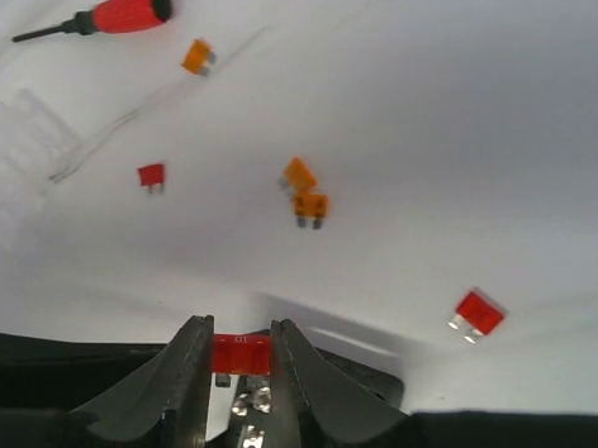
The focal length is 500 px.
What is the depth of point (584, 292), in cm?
21.3
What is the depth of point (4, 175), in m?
0.41
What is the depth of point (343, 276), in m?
0.27
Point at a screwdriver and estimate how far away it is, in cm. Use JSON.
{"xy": [141, 9], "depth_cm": 30.4}
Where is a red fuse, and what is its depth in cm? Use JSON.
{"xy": [479, 315], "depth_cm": 23.2}
